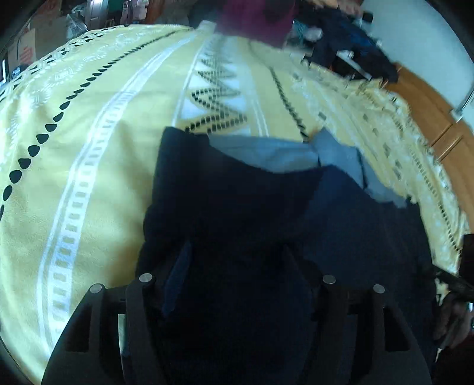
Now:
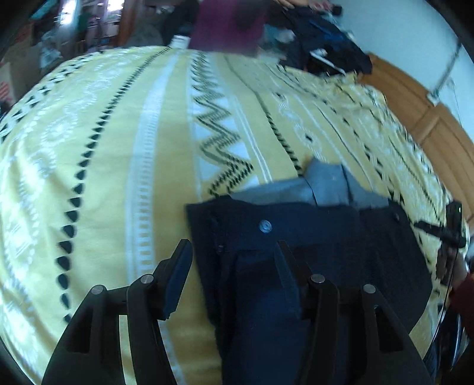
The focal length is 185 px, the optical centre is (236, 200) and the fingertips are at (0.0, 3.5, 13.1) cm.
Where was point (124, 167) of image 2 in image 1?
[104, 99]
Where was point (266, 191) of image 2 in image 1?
[258, 142]
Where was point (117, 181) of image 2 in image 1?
[92, 110]
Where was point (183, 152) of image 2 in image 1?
[170, 94]
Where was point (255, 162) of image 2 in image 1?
[252, 115]
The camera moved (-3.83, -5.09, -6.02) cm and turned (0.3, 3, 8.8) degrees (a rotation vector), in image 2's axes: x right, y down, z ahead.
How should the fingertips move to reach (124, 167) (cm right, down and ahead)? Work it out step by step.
In image 1: (104, 99)
Lens distortion: too large to triangulate
Estimated depth ≈ 21.6 cm
Right of the camera ≈ -15.3 cm
Down from the camera ≈ -4.5 cm
From the fingertips = (right, down, depth) − fingertips = (-15.3, -4.5, 21.6) − (0.0, 3.5, 13.1) = (-15.3, -8.0, 8.5) cm
Between the fingers? no
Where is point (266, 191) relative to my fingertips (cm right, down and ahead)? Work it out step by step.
In image 1: (258, 142)
Lens distortion: small
Corrected for the turn = (258, 142) rotated by (-0.3, -3, -8.8) degrees = (239, 141)
Disparity in y = 141 − 191 = -50 px
Pixels from centre = 141 − 200 = -59 px
Depth = (focal length × move down − pixels from centre × move ahead) ÷ disparity = (185 × (-5.09) − (-59) × (-6.02)) ÷ (-50) = (-941.65 − 355.18) ÷ (-50) = -1296.83 ÷ (-50) = 25.9 cm
Right of the camera = (x − centre x) × depth ÷ focal length = (266 − 236) × 25.9 ÷ 185 = 4.2 cm
Down from the camera = (y − centre y) × depth ÷ focal length = (191 − 200) × 25.9 ÷ 185 = -1.3 cm
From the fingertips = (right, down, depth) − fingertips = (4.2, -1.3, 25.9) − (0.0, 3.5, 13.1) = (4.2, -4.8, 12.8) cm
Between the fingers? no
